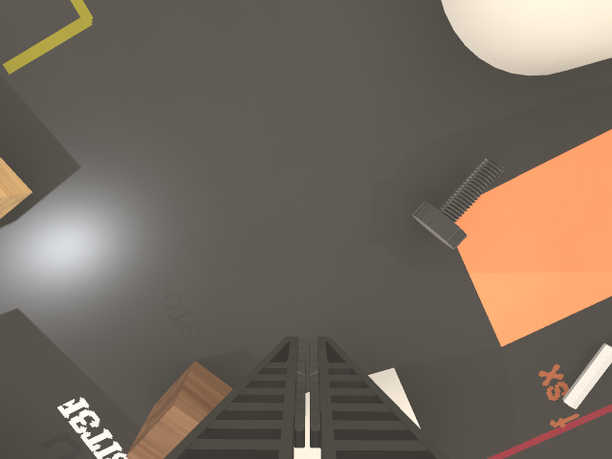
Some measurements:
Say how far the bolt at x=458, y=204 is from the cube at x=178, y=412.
approx. 12.0 cm
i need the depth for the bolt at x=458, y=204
approx. 12.7 cm
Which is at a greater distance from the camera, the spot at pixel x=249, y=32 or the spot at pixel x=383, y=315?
the spot at pixel x=383, y=315
